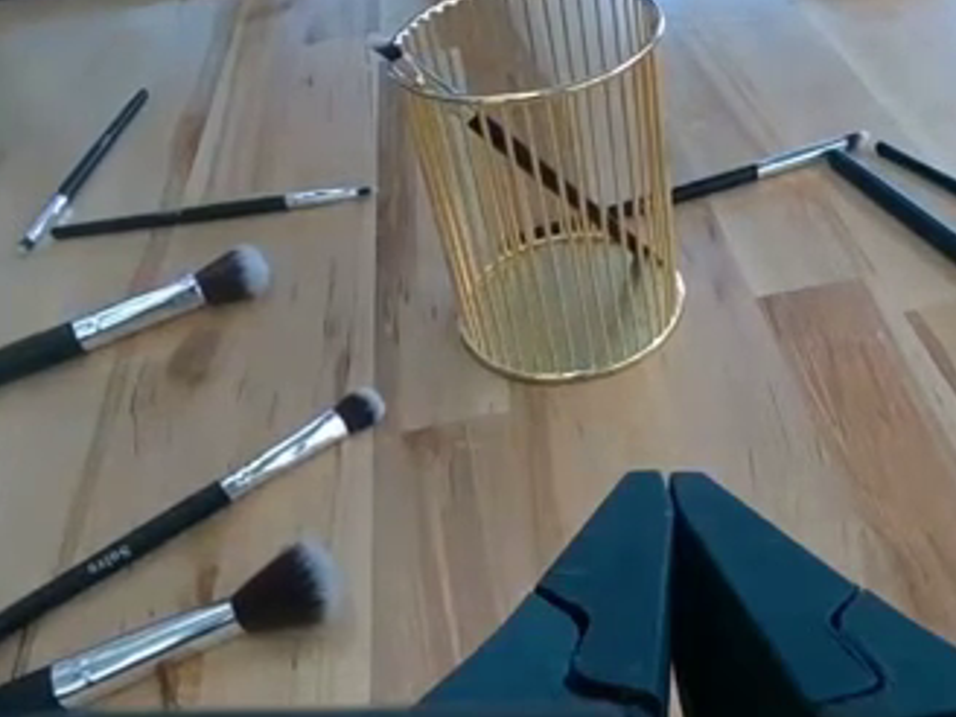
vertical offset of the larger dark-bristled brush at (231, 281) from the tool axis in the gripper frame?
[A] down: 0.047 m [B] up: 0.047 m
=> A
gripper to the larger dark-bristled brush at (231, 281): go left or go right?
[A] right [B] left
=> B
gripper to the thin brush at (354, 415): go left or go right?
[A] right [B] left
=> B
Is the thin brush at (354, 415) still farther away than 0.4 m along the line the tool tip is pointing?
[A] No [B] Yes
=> A
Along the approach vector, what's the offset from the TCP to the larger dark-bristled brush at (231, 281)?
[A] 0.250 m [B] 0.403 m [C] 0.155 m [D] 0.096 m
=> A
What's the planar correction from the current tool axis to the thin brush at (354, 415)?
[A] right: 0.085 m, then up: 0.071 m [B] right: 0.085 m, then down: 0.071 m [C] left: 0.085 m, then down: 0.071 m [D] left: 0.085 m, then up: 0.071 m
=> C
